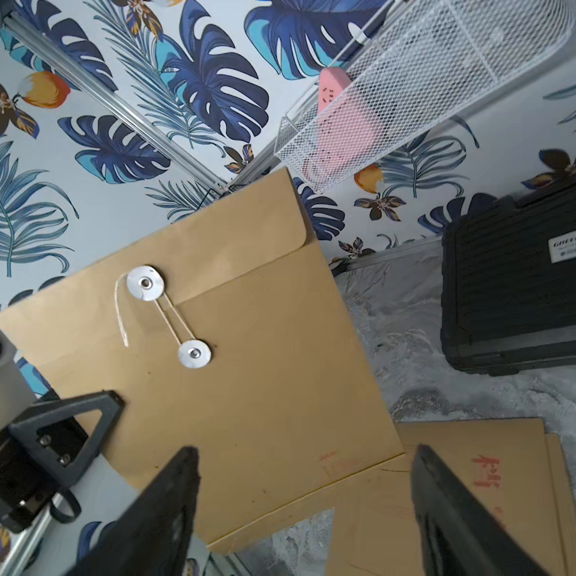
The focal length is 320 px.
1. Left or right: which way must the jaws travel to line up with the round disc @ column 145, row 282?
left
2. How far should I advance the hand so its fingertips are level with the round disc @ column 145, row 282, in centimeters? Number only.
13.1
